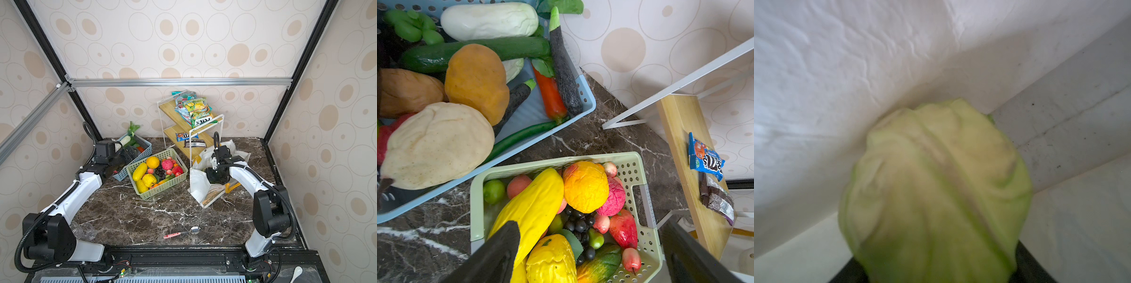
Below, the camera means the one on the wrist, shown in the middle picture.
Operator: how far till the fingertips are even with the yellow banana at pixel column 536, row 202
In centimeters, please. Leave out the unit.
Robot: 8.3
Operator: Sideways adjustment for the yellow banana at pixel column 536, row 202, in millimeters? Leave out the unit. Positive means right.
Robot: -64
